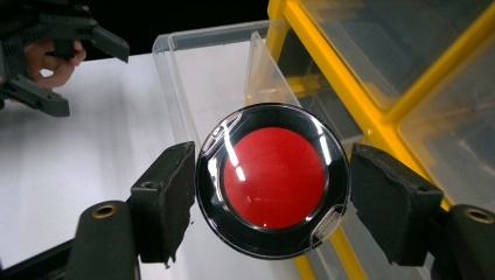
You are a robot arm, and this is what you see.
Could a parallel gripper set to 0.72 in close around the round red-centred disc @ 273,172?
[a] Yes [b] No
[b]
